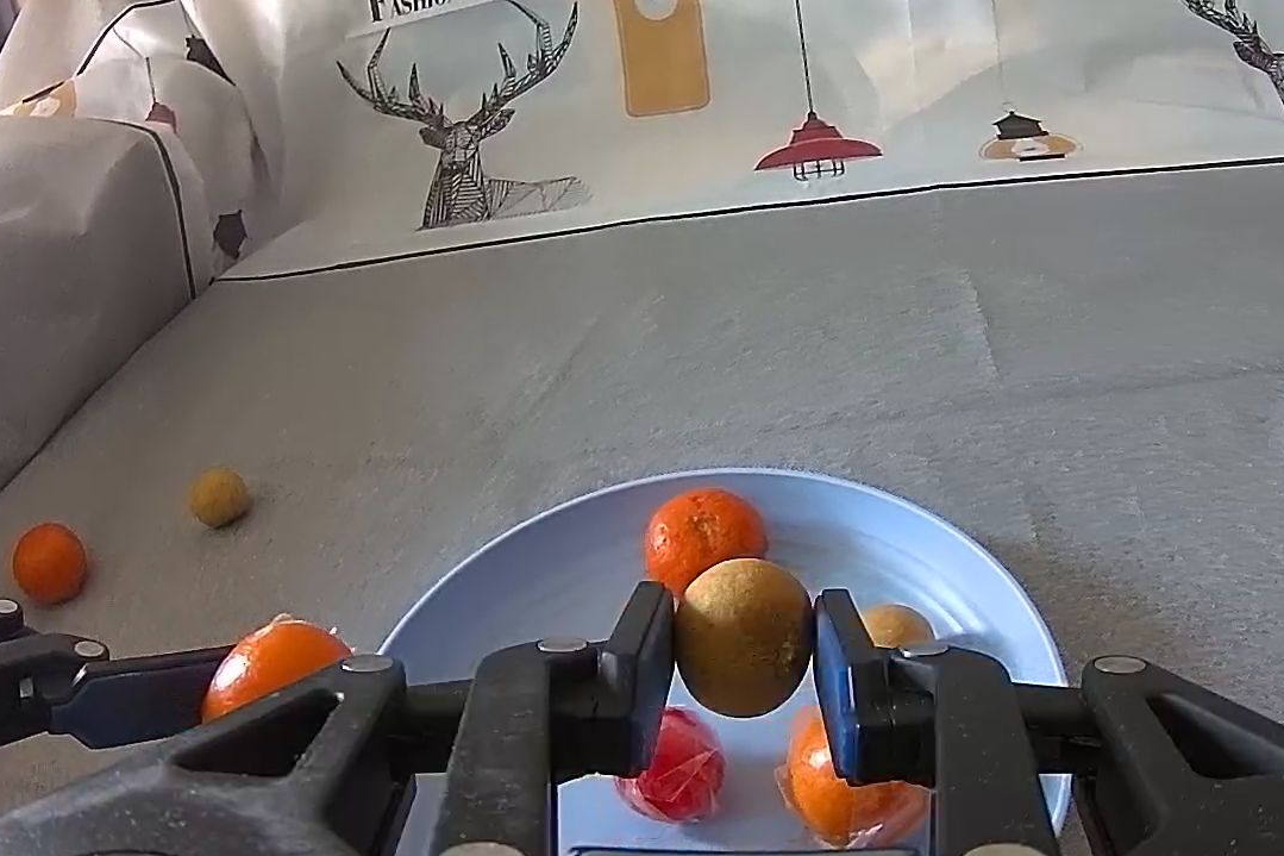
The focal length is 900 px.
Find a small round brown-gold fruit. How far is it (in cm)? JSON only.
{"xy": [743, 623], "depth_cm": 12.9}
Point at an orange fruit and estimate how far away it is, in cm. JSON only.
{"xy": [709, 526], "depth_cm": 27.4}
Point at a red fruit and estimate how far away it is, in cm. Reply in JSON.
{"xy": [683, 779], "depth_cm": 20.7}
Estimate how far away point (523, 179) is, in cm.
60.3
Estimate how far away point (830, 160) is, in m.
0.56
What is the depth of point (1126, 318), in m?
0.38
